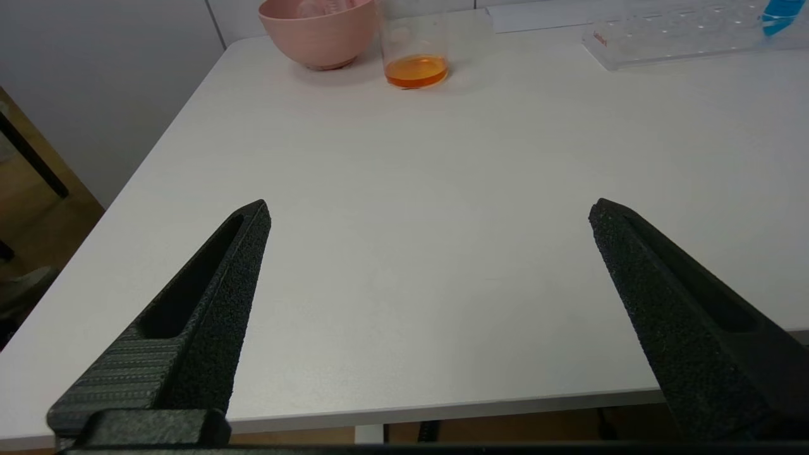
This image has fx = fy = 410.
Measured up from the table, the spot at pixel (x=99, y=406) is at 16.2 centimetres.
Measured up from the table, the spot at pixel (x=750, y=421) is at 14.5 centimetres.
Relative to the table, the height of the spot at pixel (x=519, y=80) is 0.0 centimetres.
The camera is 21.9 centimetres above the table.
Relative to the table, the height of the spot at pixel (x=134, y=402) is 16.1 centimetres.
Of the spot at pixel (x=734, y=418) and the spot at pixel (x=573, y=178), the spot at pixel (x=734, y=418) is higher.
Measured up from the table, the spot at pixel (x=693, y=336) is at 14.3 centimetres.
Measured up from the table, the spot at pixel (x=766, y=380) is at 15.0 centimetres.
